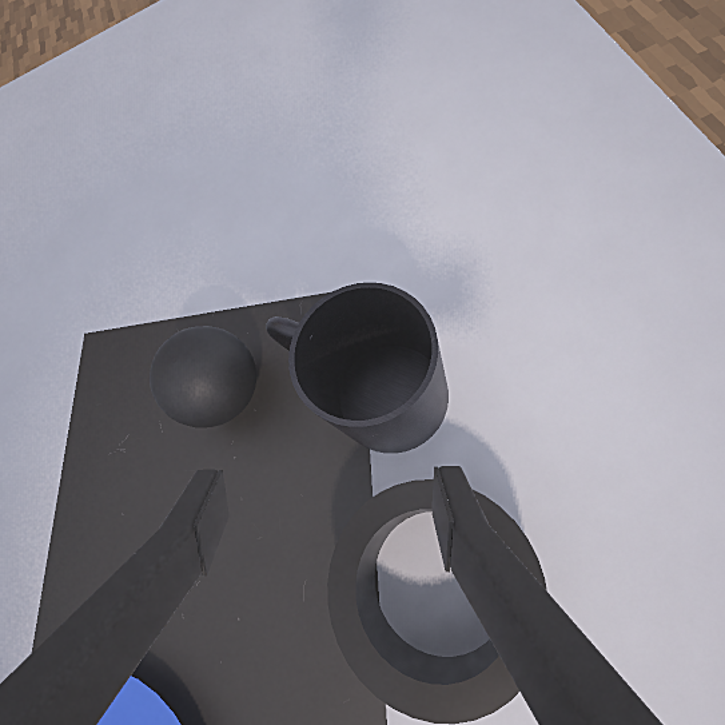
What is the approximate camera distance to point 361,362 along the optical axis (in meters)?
0.318

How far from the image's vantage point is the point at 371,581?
267 millimetres

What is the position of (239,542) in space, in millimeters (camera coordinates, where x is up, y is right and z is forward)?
(-118, -80, 301)

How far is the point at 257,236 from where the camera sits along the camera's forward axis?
1.253ft

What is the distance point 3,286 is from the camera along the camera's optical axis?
43.3 cm

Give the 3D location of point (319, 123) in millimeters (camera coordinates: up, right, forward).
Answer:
(212, -38, 407)

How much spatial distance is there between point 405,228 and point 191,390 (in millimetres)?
195

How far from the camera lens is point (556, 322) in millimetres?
302

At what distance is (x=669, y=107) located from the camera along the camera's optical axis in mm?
333

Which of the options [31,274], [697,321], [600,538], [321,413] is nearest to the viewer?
[321,413]

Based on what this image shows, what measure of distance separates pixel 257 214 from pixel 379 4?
0.807 ft

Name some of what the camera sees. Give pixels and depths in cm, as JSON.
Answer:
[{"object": "mug", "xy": [369, 365], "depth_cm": 31.6}]

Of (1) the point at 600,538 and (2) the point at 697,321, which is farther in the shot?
(2) the point at 697,321

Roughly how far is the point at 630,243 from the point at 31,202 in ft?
1.783

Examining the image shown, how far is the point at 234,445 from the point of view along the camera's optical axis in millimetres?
324

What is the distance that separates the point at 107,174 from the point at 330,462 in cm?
37.1

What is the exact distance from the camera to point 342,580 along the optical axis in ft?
0.769
